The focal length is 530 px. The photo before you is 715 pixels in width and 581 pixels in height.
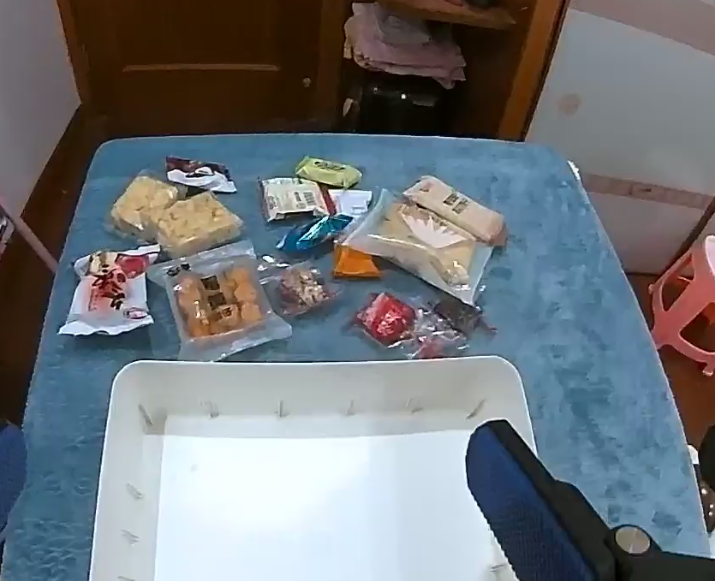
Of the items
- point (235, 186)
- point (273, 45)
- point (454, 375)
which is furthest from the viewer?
point (273, 45)

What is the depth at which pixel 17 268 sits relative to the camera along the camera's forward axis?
123.9 centimetres

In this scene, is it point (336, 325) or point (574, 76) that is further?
point (574, 76)

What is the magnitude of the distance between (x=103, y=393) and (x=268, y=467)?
0.167 meters

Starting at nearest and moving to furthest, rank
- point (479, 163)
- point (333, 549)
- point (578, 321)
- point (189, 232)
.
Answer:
point (333, 549) < point (189, 232) < point (578, 321) < point (479, 163)

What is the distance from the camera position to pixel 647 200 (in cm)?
132.3

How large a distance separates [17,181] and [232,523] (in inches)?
52.08

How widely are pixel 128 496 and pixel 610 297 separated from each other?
55.8 centimetres

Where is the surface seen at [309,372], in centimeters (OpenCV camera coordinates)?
(-3.6, 6.3, 39.9)

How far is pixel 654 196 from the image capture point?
1.310 meters

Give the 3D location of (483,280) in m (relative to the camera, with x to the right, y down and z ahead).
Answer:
(0.141, -0.011, 0.576)

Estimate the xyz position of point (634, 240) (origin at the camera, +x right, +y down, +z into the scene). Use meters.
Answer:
(0.862, -0.143, 1.452)

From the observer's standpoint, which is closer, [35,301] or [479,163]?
[479,163]

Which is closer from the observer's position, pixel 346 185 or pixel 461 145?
pixel 346 185

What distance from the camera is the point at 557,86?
1.032m

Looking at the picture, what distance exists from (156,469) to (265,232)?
0.934 feet

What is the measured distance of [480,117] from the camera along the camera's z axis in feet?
3.928

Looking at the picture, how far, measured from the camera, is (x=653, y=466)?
0.466m

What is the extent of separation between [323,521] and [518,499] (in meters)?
0.346

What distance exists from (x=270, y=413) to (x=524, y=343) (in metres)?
0.272

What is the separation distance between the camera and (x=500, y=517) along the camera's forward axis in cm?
9.9

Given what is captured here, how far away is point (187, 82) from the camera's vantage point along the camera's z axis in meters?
1.652

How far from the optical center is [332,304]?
531 millimetres
